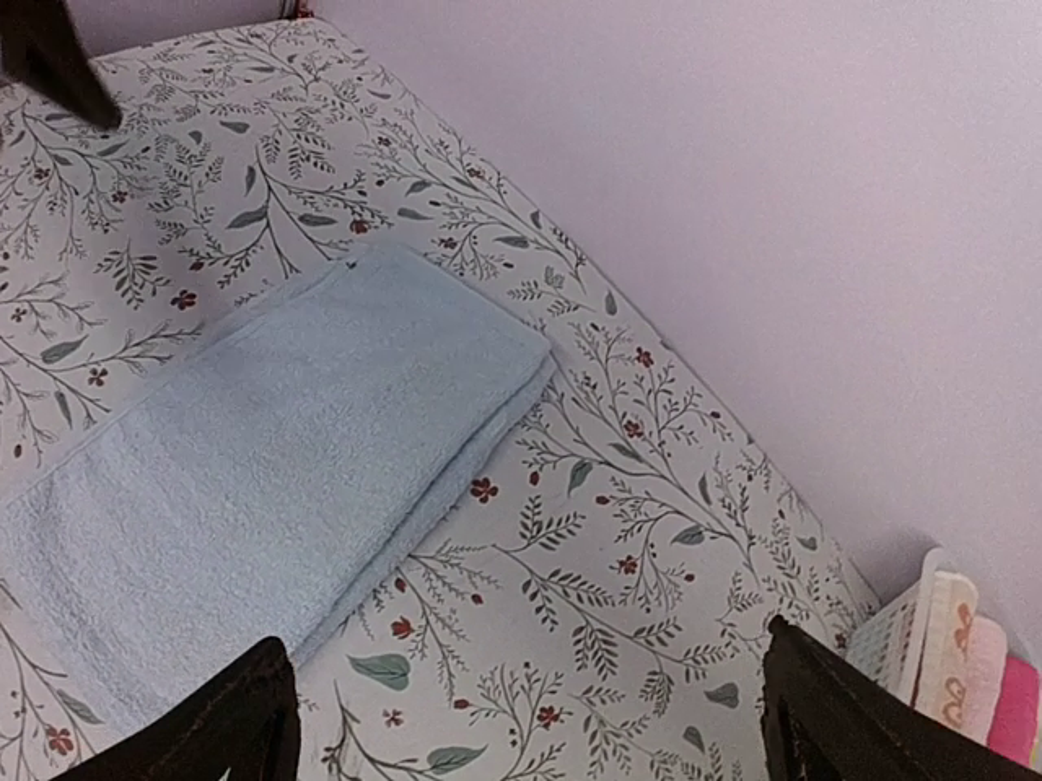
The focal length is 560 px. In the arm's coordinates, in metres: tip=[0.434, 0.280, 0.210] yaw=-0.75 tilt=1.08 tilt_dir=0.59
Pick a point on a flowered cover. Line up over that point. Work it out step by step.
Flowered cover: at (570, 633)
Spot straight below the gripper: (384, 696)
Offset right in the image ~ 0.109 m
Offset up in the image ~ 0.040 m
Image right, in the arm's axes = (cos(yaw), sin(yaw)) = (cos(-0.75), sin(-0.75)) = (0.732, -0.682)
Image up, in the arm's axes = (-sin(yaw), cos(yaw)) = (0.682, 0.732)
Move = offset right * image right + offset up * image up = 0.109 * (0.732, -0.682) + 0.040 * (0.682, 0.732) = (0.107, -0.045) m
Target = tip + move = (0.434, 0.280) + (0.107, -0.045) = (0.541, 0.235) m
Distance to move = sqrt(0.107**2 + (-0.045)**2) = 0.116 m
Already lined up (within 0.02 m)? 0.116 >= 0.02, so no
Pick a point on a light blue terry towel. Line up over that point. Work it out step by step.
Light blue terry towel: at (233, 513)
Spot straight below the gripper: (384, 696)
Offset right in the image ~ -0.090 m
Offset up in the image ~ 0.085 m
Image right, in the arm's axes = (cos(yaw), sin(yaw)) = (cos(-0.75), sin(-0.75)) = (0.732, -0.682)
Image up, in the arm's axes = (-sin(yaw), cos(yaw)) = (0.682, 0.732)
Move = offset right * image right + offset up * image up = -0.090 * (0.732, -0.682) + 0.085 * (0.682, 0.732) = (-0.008, 0.124) m
Target = tip + move = (0.434, 0.280) + (-0.008, 0.124) = (0.426, 0.404) m
Distance to move = sqrt((-0.008)**2 + 0.124**2) = 0.124 m
Already lined up (within 0.02 m)? 0.124 >= 0.02, so no
